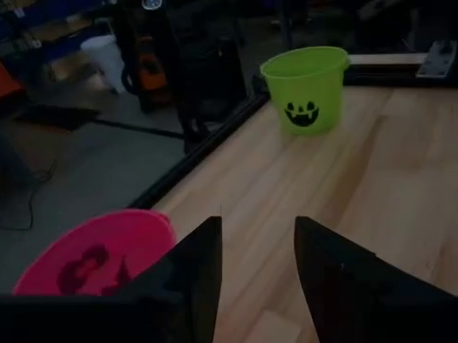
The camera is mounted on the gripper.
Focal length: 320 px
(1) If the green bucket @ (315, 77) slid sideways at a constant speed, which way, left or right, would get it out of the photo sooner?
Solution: Right
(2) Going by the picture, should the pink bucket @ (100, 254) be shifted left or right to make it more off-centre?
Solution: Left
